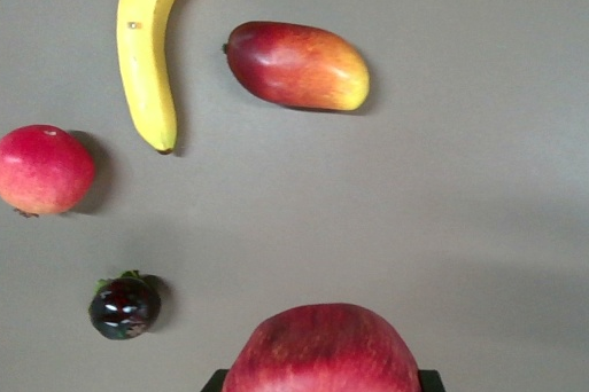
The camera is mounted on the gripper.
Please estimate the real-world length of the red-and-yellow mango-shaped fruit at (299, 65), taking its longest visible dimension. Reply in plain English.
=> Best guess, 0.118 m.
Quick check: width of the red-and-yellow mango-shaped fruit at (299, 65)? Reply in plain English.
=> 0.063 m wide.
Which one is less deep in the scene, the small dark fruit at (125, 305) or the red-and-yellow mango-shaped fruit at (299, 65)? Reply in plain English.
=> The red-and-yellow mango-shaped fruit is nearer.
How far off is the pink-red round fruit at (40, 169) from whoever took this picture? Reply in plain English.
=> About 0.370 m from the camera.
